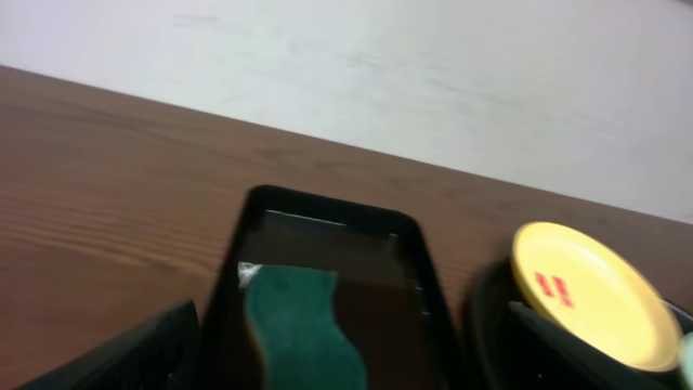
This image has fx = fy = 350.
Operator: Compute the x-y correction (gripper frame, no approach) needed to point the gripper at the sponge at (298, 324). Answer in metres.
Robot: To center the sponge at (298, 324) on the tool axis, the gripper moves 0.04 metres to the left and 0.12 metres down.
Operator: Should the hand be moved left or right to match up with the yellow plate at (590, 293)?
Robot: Looks like right.
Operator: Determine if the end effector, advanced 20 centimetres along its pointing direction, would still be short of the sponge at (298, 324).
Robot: no
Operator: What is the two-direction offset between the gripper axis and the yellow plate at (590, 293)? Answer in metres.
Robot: In the gripper's frame, pointing the fingers straight at the yellow plate at (590, 293) calls for a shift of 0.28 metres to the right and 0.21 metres down.
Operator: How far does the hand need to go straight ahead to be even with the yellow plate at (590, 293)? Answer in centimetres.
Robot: 24 centimetres from the fingertips.
